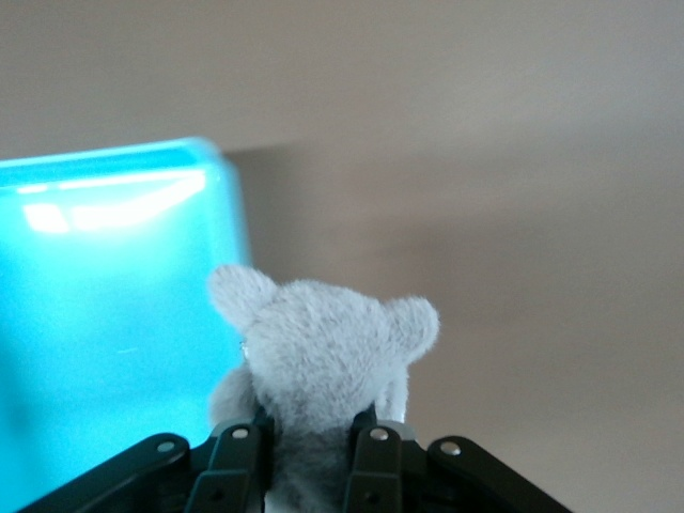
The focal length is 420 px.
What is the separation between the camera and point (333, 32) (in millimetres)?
315

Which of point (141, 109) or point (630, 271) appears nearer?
point (141, 109)

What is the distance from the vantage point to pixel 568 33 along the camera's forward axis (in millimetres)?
331

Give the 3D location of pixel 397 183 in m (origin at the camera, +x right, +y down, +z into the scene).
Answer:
(0.043, -0.065, 0.344)

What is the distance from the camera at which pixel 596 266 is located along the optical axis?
0.375 metres

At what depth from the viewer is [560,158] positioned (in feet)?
1.153

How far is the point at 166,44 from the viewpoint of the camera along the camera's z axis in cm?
30.7

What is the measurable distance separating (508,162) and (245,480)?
329 millimetres

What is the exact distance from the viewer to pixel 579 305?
15.04 inches

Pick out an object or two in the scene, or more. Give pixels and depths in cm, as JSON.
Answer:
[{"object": "grey plush toy", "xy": [321, 369], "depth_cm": 14.9}]

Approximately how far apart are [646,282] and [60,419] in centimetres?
54.5

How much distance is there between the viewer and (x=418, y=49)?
323mm

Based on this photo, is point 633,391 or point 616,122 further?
point 633,391

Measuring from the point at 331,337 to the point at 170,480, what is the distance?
0.069 meters

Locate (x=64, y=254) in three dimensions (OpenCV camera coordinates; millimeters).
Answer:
(-227, -5, 332)

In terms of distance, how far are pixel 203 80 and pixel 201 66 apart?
10 millimetres

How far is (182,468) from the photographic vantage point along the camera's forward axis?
0.362 feet
